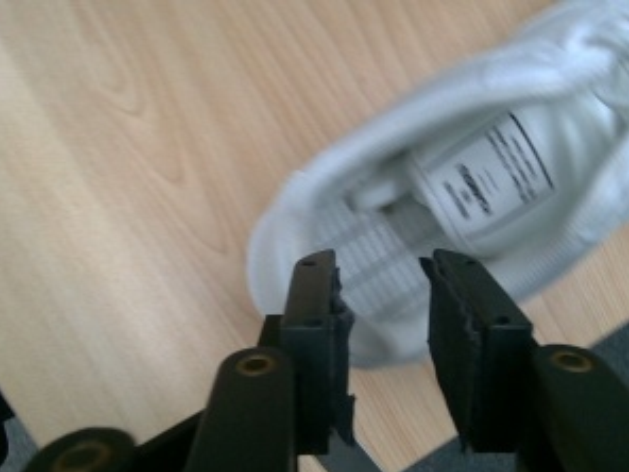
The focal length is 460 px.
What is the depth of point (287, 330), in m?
0.075
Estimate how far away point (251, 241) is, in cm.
21.6
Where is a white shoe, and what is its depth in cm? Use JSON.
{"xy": [525, 154], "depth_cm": 18.0}
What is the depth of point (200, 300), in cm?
22.0
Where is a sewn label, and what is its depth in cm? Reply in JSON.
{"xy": [487, 181], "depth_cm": 18.4}
